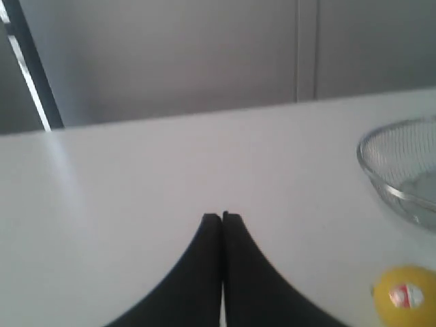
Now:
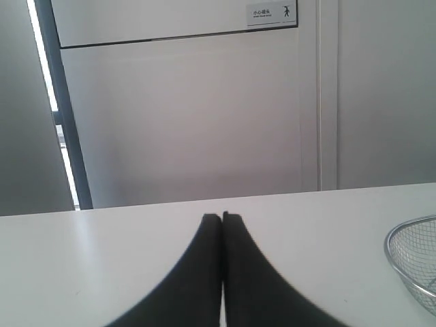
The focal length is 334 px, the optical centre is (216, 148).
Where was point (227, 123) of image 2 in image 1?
[202, 38]
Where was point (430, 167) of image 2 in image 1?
[406, 81]
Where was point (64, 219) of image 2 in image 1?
[36, 141]
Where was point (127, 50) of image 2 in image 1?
out of view
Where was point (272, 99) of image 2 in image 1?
[250, 10]
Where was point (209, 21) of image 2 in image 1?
out of view
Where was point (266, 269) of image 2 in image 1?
on the gripper
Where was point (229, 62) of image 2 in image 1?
out of view
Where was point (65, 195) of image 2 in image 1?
[33, 119]
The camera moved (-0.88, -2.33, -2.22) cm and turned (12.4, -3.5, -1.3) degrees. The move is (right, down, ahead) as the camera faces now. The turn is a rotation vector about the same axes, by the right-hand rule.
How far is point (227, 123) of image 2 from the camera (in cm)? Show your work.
Same point in image 1: (202, 38)
Lens distortion: small
With the camera's turn undone = (202, 38) rotated by (-12.4, 3.5, 1.3) degrees = (224, 114)
Disparity in y = 114 − 123 = -9 px, too small to triangulate
Depth ≈ 98.7 cm
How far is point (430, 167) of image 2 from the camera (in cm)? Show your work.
Same point in image 1: (406, 81)
Lens distortion: small
With the camera's turn undone = (406, 81) rotated by (-12.4, 3.5, 1.3) degrees = (431, 158)
Disparity in y = 158 − 167 = -9 px, too small to triangulate
Depth ≈ 100.3 cm
